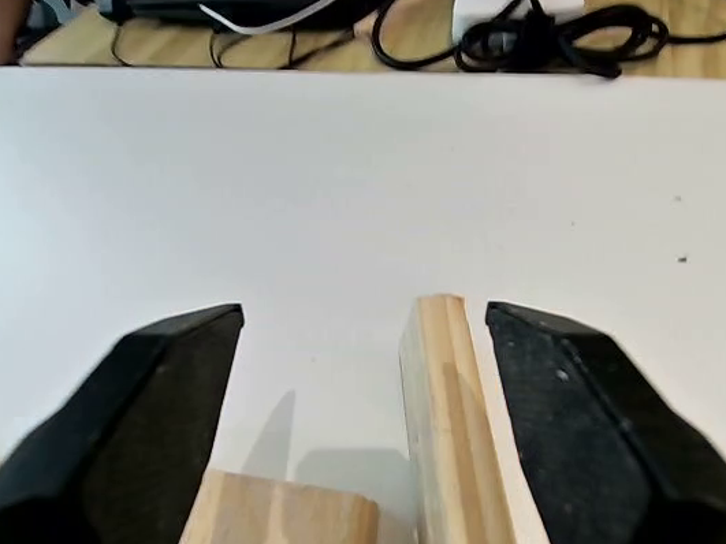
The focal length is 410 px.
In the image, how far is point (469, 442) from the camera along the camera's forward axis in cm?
12.3

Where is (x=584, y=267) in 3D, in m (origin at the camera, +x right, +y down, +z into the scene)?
(0.099, -0.002, 0.185)

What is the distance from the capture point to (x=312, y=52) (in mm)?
354

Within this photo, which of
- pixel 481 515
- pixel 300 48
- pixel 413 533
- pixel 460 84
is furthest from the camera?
pixel 300 48

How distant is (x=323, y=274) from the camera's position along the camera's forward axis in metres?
0.21

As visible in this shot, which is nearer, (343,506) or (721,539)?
(721,539)

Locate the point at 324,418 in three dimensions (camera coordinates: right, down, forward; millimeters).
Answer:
(-15, 59, 164)

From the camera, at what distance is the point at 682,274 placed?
17.6cm

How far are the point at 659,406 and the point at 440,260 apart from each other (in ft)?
0.48

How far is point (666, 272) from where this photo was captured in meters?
0.18

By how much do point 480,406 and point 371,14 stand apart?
1.168 feet

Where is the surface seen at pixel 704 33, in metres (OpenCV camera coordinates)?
(0.230, -0.161, 0.283)

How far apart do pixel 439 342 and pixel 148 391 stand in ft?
0.34

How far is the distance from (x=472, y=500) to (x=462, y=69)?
271 millimetres

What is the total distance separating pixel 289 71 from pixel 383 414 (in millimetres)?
278

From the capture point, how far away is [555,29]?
27.1 centimetres

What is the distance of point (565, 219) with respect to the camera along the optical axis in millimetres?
202

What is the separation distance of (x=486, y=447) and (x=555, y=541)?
54mm

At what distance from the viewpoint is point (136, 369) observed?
64 millimetres

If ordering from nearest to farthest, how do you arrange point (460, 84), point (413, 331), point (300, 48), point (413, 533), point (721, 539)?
point (721, 539) → point (413, 533) → point (413, 331) → point (460, 84) → point (300, 48)

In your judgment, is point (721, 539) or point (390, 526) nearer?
point (721, 539)

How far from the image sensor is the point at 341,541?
11.7 cm

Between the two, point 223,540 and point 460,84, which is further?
point 460,84
